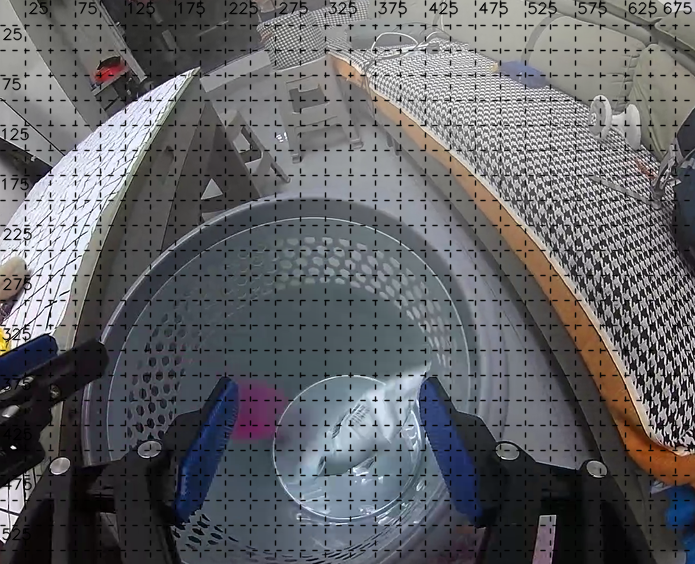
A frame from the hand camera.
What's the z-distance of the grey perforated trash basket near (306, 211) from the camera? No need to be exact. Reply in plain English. About 23cm from the camera.
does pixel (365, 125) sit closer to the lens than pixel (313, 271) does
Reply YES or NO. NO
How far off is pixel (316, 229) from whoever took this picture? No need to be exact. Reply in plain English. Somewhere near 24cm.
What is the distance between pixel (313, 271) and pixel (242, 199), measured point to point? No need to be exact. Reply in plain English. Approximately 96cm.
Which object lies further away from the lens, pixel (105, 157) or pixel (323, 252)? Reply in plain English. The more distant is pixel (105, 157).
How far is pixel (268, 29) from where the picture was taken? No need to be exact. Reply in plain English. Maybe 110cm.
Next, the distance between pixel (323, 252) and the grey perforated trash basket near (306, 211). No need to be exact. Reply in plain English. 4cm
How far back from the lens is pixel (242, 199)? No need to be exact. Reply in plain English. Estimated at 112cm.
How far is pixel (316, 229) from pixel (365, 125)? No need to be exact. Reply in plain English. About 164cm apart.
